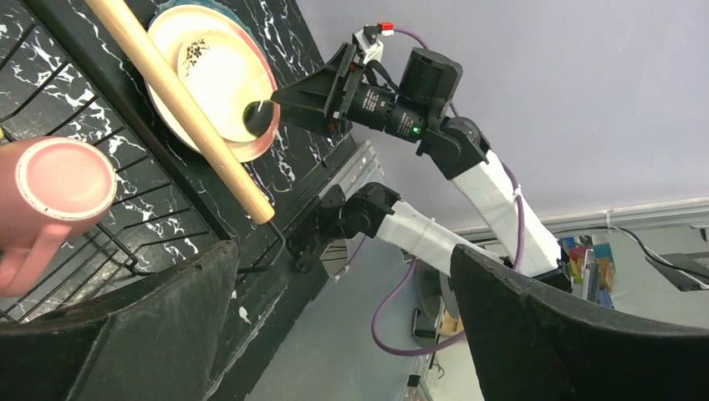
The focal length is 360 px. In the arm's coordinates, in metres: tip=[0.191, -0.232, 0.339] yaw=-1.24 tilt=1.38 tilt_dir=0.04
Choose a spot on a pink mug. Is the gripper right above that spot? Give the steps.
Pink mug: pixel (58, 175)
Going straight down, the gripper lands at: (40, 291)
Offset right in the image ≈ -0.046 m (measured in the arm's xy plane; from this camera angle, the point appears right of the landing spot)
Offset up in the image ≈ 0.063 m
Image right, in the arm's axes = (cos(yaw), sin(yaw)) = (cos(-1.24), sin(-1.24)) = (0.325, -0.946)
Image up, in the arm's axes = (-sin(yaw), cos(yaw)) = (0.946, 0.325)
Move = offset right × image right + offset up × image up = -0.046 × (0.325, -0.946) + 0.063 × (0.946, 0.325) = (0.045, 0.064) m
Goal = tip + move = (0.191, -0.232) + (0.045, 0.064) = (0.236, -0.168) m
Distance to move = √(0.045² + 0.064²) = 0.078 m
Lined up (within 0.02 m)? 0.078 ≥ 0.02, so no
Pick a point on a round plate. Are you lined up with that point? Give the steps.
Round plate: pixel (183, 21)
Going straight down, the gripper lands at: (40, 291)
Offset right in the image ≈ 0.053 m
Offset up in the image ≈ 0.332 m
Image right, in the arm's axes = (cos(yaw), sin(yaw)) = (cos(-1.24), sin(-1.24)) = (0.325, -0.946)
Image up, in the arm's axes = (-sin(yaw), cos(yaw)) = (0.946, 0.325)
Move = offset right × image right + offset up × image up = 0.053 × (0.325, -0.946) + 0.332 × (0.946, 0.325) = (0.331, 0.058) m
Goal = tip + move = (0.191, -0.232) + (0.331, 0.058) = (0.522, -0.174) m
Distance to move = √(0.331² + 0.058²) = 0.336 m
Lined up (within 0.02 m)? 0.336 ≥ 0.02, so no
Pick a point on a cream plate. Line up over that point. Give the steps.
Cream plate: pixel (227, 78)
Going straight down, the gripper lands at: (40, 291)
Offset right in the image ≈ 0.129 m
Offset up in the image ≈ 0.295 m
Image right, in the arm's axes = (cos(yaw), sin(yaw)) = (cos(-1.24), sin(-1.24)) = (0.325, -0.946)
Image up, in the arm's axes = (-sin(yaw), cos(yaw)) = (0.946, 0.325)
Move = offset right × image right + offset up × image up = 0.129 × (0.325, -0.946) + 0.295 × (0.946, 0.325) = (0.321, -0.026) m
Goal = tip + move = (0.191, -0.232) + (0.321, -0.026) = (0.512, -0.258) m
Distance to move = √(0.321² + (-0.026)²) = 0.322 m
Lined up already (within 0.02 m)? 0.322 ≥ 0.02, so no
